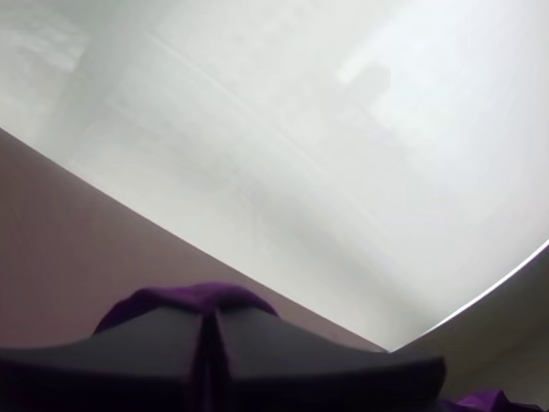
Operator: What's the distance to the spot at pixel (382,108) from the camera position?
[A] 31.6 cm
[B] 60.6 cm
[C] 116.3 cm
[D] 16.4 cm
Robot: [B] 60.6 cm
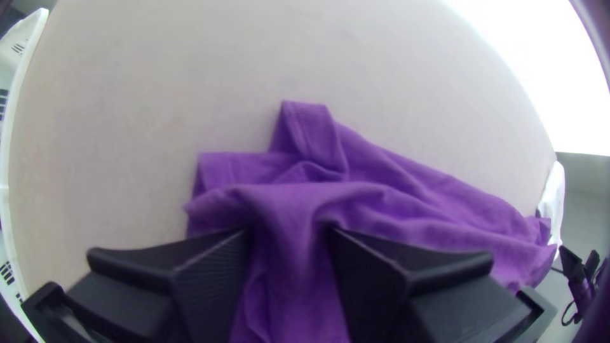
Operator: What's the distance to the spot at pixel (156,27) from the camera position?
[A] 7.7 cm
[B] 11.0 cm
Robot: [B] 11.0 cm
